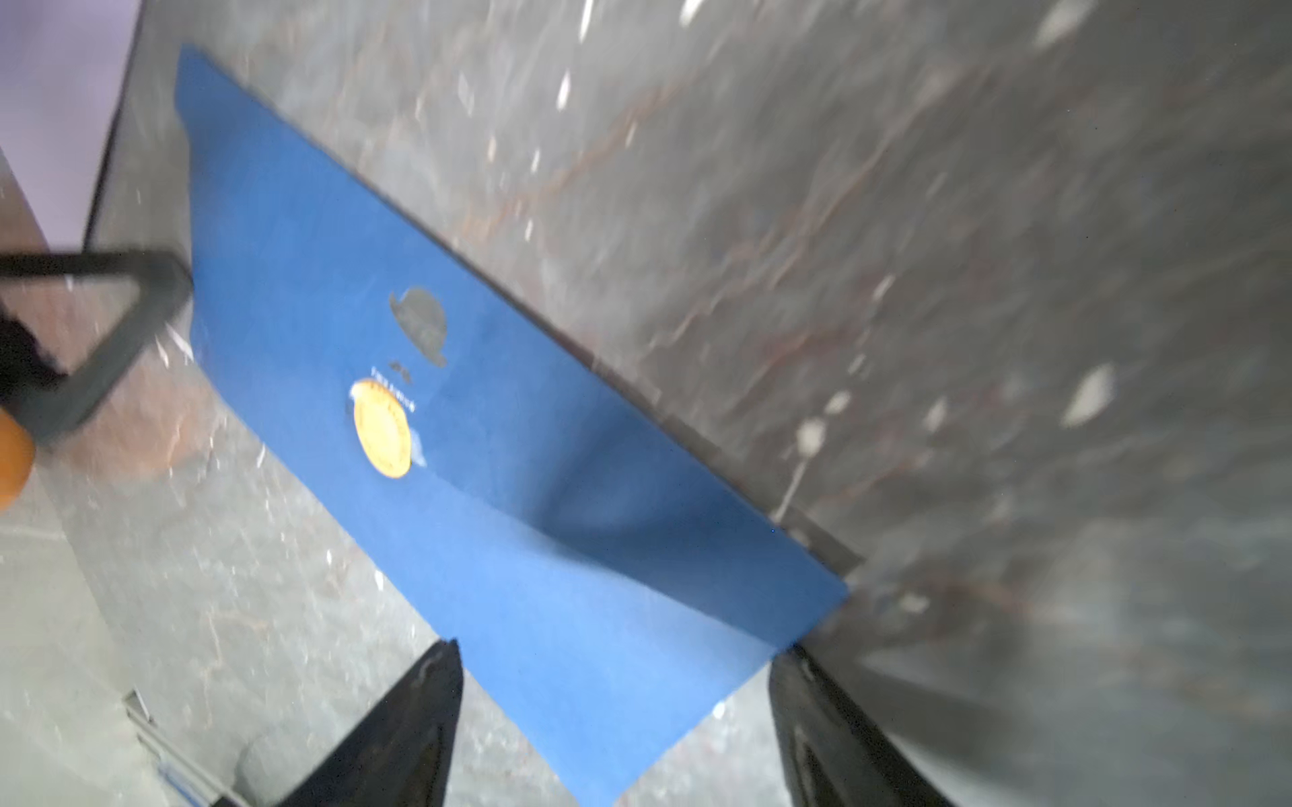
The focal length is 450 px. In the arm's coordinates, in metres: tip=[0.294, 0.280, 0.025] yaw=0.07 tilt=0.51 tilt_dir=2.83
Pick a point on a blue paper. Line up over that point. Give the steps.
Blue paper: at (616, 590)
Going straight down, the gripper lands at: (653, 618)
Offset right in the image ≈ -0.010 m
Offset up in the image ≈ 0.005 m
Image right, in the arm's axes = (cos(yaw), sin(yaw)) = (cos(0.07), sin(0.07)) = (0.998, 0.070)
Image up, in the arm's axes = (-sin(yaw), cos(yaw)) = (-0.070, 0.998)
Move = offset right × image right + offset up × image up = -0.010 × (0.998, 0.070) + 0.005 × (-0.070, 0.998) = (-0.010, 0.004) m
Goal = tip + move = (0.294, 0.280) + (-0.010, 0.004) = (0.284, 0.284) m
Distance to move = √((-0.010)² + 0.004²) = 0.011 m
Lined up before the move (within 0.02 m)? 0.011 < 0.02, so yes
